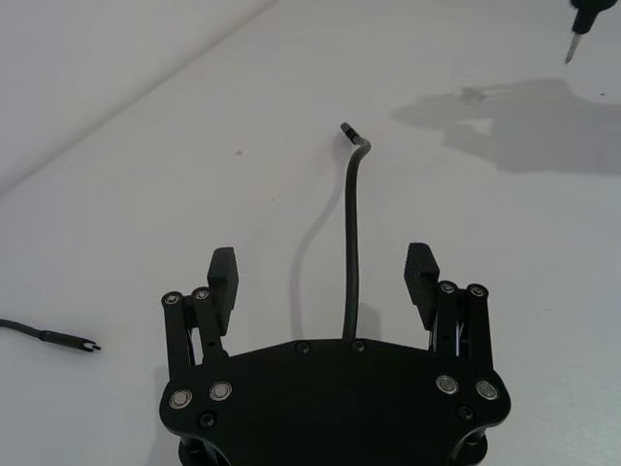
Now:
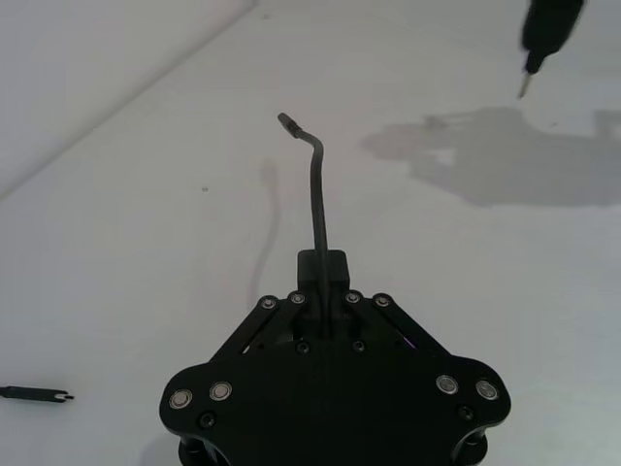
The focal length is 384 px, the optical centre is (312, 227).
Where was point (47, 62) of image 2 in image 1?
[114, 80]
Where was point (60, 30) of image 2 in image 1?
[127, 53]
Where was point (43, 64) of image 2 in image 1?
[111, 81]
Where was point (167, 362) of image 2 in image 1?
hidden
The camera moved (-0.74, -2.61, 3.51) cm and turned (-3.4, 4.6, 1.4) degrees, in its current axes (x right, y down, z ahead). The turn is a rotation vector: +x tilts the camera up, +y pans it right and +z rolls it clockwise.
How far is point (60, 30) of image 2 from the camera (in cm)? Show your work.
Same point in image 1: (127, 53)
Lens distortion: small
With the camera's turn undone = (127, 53) rotated by (3.4, -4.6, -1.4) degrees = (76, 21)
Parallax in x = 76 - 60 = 16 px
Pixels from centre = 76 - 312 = -236 px
Depth = (focal length * move right - pixels from centre * move ahead) / parallax = (384 * (-0.74) - (-236) * 3.51) / 16 = (-284.16 - (-828.36)) / 16 = 544.2 / 16 = 34.0 cm
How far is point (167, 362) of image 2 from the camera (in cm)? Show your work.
Same point in image 1: hidden, so can't triangulate
Depth ~ 22.5 cm
